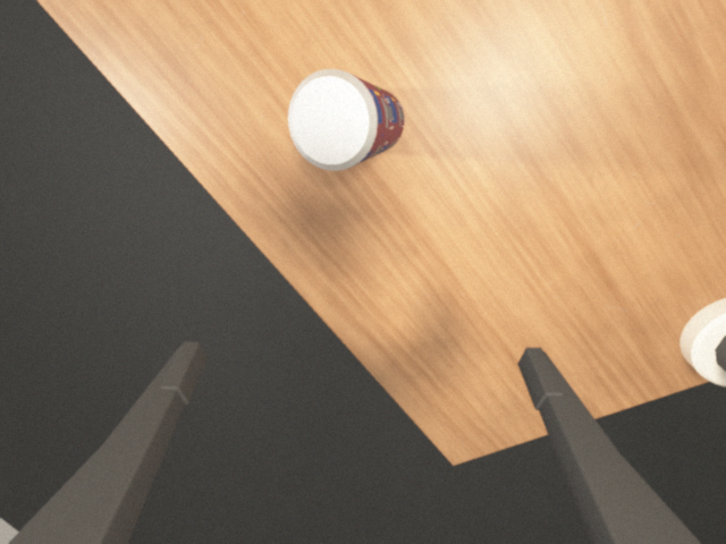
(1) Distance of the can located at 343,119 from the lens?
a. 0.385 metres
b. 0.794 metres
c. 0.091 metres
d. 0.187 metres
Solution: d.
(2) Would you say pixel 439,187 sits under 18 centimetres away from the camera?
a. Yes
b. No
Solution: b.
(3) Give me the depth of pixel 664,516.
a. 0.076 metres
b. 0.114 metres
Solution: a.
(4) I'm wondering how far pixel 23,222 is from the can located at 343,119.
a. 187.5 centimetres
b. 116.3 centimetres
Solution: a.
